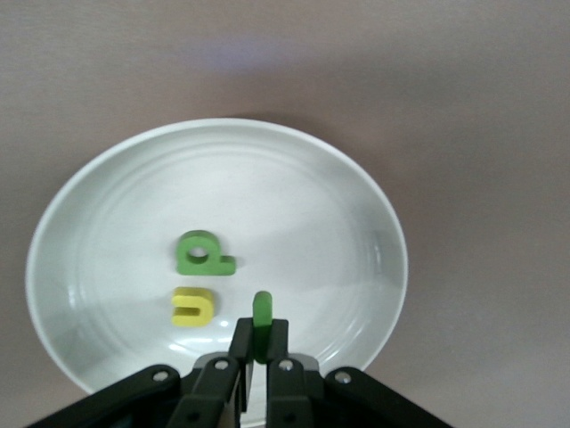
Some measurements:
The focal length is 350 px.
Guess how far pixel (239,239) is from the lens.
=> 19.4 centimeters.
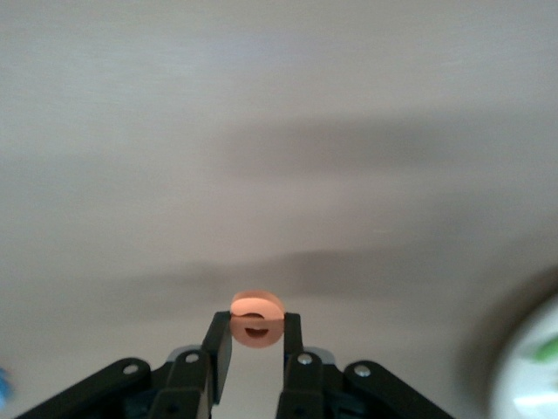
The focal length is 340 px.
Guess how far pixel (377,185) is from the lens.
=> 20.9 centimeters.
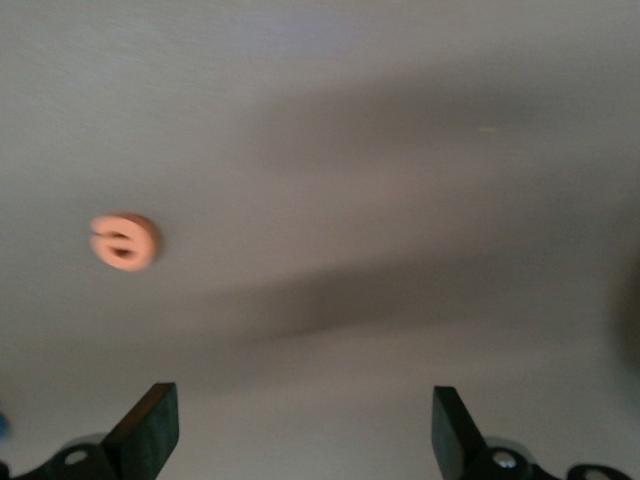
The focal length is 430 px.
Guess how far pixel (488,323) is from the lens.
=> 22.1 centimeters.
